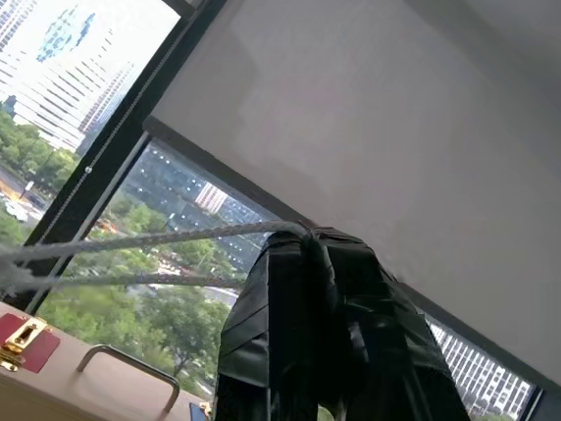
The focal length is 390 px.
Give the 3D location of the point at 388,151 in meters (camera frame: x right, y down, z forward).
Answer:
(0.268, -0.146, 0.970)

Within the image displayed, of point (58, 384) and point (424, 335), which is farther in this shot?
point (58, 384)

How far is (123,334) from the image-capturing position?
2.708 feet

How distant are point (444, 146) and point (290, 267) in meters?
1.05

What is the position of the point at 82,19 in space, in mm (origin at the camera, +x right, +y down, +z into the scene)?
(-416, -404, 784)

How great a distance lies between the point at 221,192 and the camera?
2.928ft

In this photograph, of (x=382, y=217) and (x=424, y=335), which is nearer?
(x=424, y=335)

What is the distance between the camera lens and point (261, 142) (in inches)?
34.28

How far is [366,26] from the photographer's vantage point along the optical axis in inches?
36.72

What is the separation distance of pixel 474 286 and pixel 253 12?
902mm

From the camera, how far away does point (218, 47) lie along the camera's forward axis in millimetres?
833

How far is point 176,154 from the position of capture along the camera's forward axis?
0.85 meters

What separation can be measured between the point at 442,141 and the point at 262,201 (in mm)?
507

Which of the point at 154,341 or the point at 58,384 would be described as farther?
the point at 154,341

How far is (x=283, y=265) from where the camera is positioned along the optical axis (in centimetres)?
7.5

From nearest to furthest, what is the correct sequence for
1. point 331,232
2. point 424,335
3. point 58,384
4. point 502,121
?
1. point 424,335
2. point 331,232
3. point 58,384
4. point 502,121

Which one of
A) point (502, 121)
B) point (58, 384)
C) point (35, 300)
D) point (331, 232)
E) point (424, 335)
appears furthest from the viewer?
point (502, 121)

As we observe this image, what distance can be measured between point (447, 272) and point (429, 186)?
0.23m

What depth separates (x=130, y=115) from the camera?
79.3cm

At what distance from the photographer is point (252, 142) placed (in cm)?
86.5

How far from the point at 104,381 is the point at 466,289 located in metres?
0.96

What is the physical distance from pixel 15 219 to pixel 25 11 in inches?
17.00

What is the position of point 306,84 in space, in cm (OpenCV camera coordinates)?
(6.0, -29.2, 89.7)
